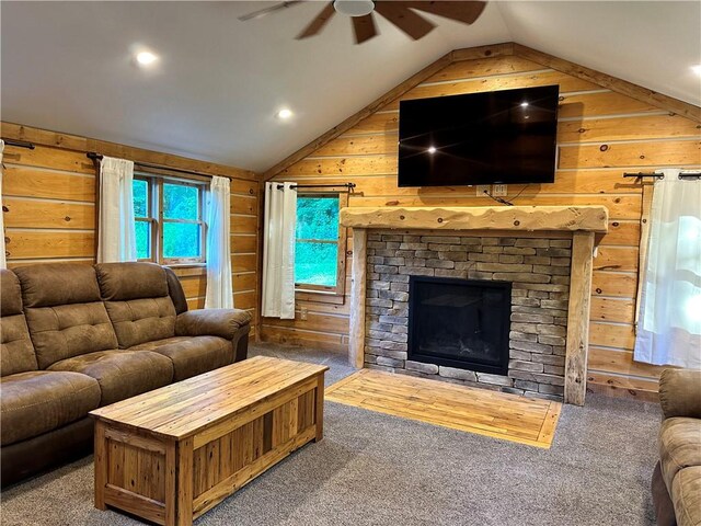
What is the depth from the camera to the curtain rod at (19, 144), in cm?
340.8
